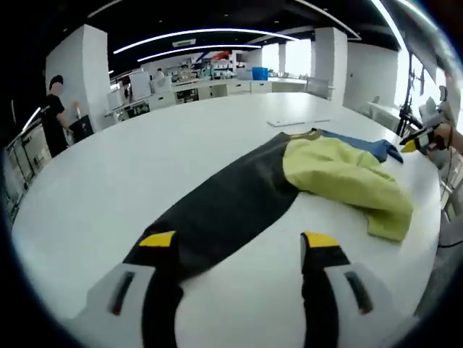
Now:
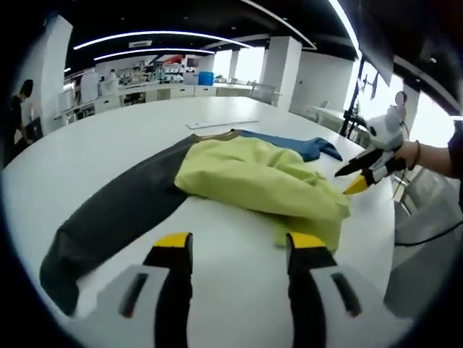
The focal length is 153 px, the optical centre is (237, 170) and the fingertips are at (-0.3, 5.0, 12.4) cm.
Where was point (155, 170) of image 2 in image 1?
[262, 168]
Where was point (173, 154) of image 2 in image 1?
[272, 151]
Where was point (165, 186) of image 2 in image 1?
[275, 183]
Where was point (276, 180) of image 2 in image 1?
[373, 179]
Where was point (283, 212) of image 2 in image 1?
[378, 206]
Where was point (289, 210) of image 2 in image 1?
[383, 204]
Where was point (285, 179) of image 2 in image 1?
[378, 179]
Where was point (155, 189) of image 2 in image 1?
[267, 186]
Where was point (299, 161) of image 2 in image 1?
[377, 162]
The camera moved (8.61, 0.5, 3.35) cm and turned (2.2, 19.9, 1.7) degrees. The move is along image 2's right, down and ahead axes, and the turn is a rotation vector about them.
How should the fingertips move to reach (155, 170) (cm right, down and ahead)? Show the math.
Match in image 1: (262, 168)
Lens distortion: too large to triangulate
Estimated depth ≈ 23.4 cm
Right of the camera ≈ -13.9 cm
Down from the camera ≈ 0.0 cm
From the fingertips = (right, down, depth) − fingertips = (-13.9, 0.0, 23.4) − (-0.3, 5.0, 12.4) = (-13.6, -5.0, 11.0) cm
Between the fingers? no
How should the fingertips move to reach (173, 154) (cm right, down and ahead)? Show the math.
Match in image 1: (272, 151)
Lens distortion: too large to triangulate
Estimated depth ≈ 28.5 cm
Right of the camera ≈ -12.9 cm
Down from the camera ≈ -3.3 cm
From the fingertips = (right, down, depth) − fingertips = (-12.9, -3.3, 28.5) − (-0.3, 5.0, 12.4) = (-12.6, -8.3, 16.1) cm
Between the fingers? no
